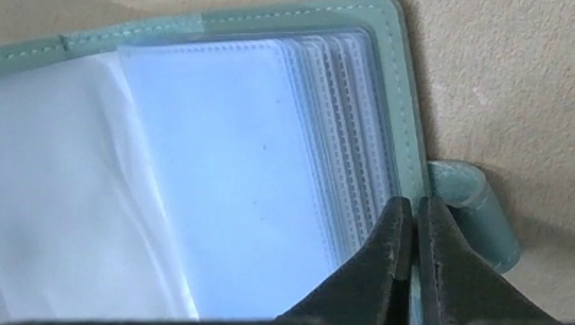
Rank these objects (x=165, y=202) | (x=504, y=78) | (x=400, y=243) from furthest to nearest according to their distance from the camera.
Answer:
1. (x=165, y=202)
2. (x=504, y=78)
3. (x=400, y=243)

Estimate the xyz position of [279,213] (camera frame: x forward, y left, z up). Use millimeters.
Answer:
(172, 1, -13)

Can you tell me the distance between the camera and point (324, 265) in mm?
174

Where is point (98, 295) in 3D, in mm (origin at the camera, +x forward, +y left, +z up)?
(196, 52, -38)

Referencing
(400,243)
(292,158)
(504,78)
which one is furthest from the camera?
(292,158)

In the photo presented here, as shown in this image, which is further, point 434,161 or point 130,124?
point 130,124

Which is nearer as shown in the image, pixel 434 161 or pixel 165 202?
pixel 434 161

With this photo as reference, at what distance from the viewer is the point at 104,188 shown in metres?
0.184

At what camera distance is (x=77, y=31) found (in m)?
0.195

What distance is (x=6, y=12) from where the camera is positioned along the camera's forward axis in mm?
219

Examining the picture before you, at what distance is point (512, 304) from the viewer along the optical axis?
80 mm

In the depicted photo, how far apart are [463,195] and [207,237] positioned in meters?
0.076

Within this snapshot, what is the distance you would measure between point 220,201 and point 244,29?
47 mm

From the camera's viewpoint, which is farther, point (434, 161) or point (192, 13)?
point (192, 13)

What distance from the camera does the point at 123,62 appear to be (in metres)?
0.180

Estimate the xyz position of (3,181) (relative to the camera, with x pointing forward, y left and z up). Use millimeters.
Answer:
(182, 72, -5)

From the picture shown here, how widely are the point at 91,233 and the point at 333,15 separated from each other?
0.303ft

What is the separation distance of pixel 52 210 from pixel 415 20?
111mm

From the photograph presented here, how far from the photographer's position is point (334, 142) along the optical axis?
15.7 cm

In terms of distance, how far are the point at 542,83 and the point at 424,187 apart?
39 millimetres

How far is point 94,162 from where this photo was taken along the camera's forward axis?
0.181 meters

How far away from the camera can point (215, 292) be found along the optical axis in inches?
7.57

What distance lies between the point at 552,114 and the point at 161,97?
0.334 feet
